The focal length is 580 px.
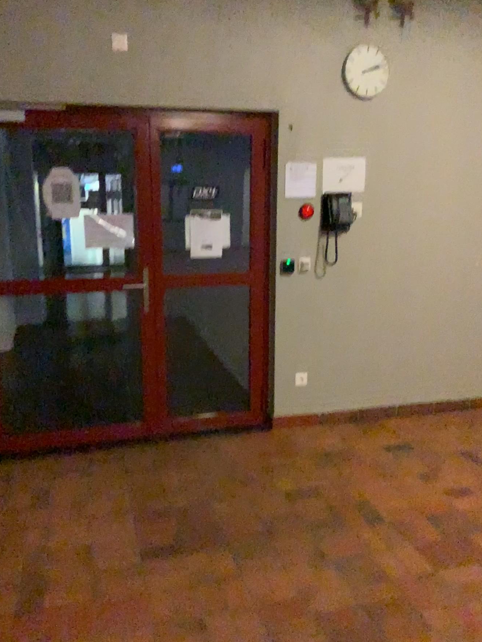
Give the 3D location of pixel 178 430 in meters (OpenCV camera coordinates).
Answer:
(-0.42, 0.75, 3.97)

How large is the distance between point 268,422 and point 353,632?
6.38ft

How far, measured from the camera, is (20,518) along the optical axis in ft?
9.71

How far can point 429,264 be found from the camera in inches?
162

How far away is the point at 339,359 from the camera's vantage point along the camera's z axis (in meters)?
4.08

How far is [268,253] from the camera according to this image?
3747mm

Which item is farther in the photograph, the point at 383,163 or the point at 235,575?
the point at 383,163

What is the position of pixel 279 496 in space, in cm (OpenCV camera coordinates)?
(21, 95, 316)

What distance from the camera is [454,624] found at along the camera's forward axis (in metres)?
2.24

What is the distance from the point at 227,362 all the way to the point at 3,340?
1.96 m

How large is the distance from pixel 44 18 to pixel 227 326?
106 inches

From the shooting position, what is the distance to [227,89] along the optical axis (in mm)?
3505

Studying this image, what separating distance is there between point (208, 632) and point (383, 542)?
3.26 feet

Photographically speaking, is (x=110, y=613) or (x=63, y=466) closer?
(x=110, y=613)

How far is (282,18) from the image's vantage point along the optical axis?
3490 millimetres

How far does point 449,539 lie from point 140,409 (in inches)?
86.5

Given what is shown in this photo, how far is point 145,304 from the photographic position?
3.76m

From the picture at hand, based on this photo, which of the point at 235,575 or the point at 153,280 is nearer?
the point at 235,575

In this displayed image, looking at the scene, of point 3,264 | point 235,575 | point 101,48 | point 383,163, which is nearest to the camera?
point 235,575

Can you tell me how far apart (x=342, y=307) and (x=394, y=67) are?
5.24 feet

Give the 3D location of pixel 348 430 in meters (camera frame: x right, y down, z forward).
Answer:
(0.74, 0.76, 4.06)

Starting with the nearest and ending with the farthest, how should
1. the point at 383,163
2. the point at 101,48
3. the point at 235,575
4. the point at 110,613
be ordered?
the point at 110,613
the point at 235,575
the point at 101,48
the point at 383,163

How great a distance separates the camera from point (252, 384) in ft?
12.9
